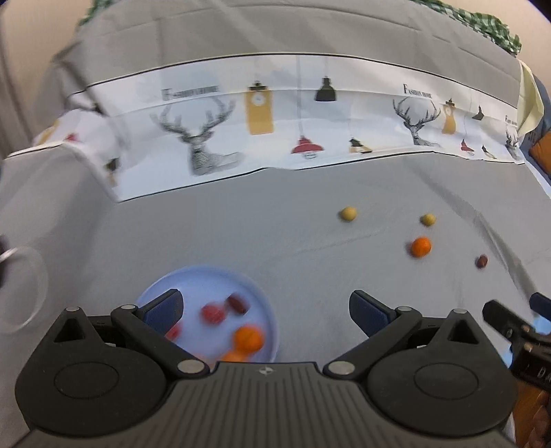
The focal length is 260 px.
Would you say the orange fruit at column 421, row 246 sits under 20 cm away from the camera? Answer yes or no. No.
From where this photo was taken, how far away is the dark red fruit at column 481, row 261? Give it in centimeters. Roughly 37.2 cm from the viewpoint.
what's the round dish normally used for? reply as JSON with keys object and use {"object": "plate", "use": "holding or serving food"}
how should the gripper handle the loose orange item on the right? Grip it gently around its sides so it doesn't get squashed or roll away.
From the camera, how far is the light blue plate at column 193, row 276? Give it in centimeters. Maybe 35.1 cm.
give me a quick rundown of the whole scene A grey surface has a round plate holding several small fruit-like items, with a few more scattered to the right. A white printed strip with deer heads runs across the back. Two black gripper pads show at the bottom of the view.
